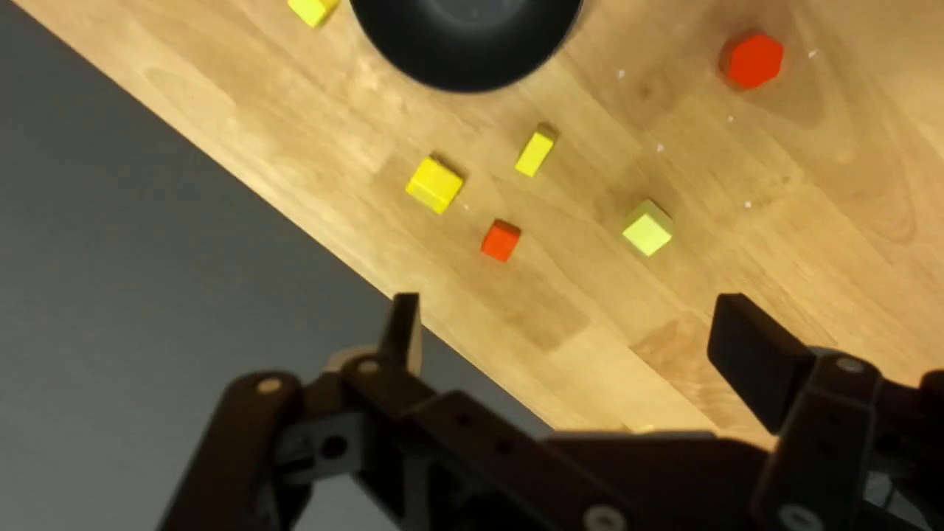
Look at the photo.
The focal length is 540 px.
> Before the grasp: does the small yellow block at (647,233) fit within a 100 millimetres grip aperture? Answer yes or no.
Yes
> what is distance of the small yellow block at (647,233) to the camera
About 475 millimetres
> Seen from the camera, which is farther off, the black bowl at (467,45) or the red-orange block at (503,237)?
The red-orange block
